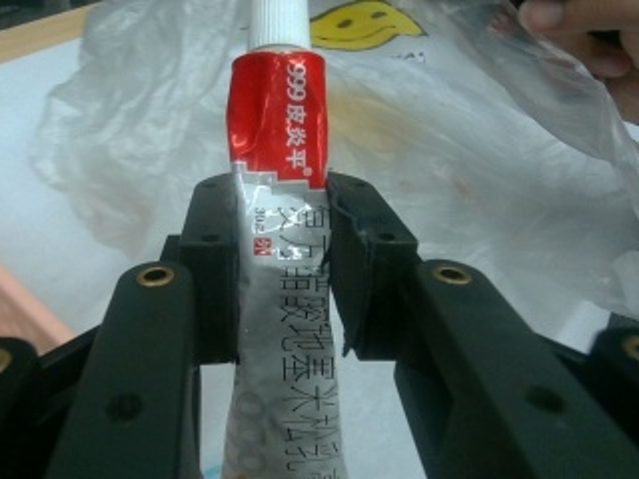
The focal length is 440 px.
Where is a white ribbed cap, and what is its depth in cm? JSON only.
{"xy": [280, 28], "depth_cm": 8.9}
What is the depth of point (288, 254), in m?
0.097
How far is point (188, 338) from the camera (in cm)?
6.4
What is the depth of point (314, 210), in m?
0.094
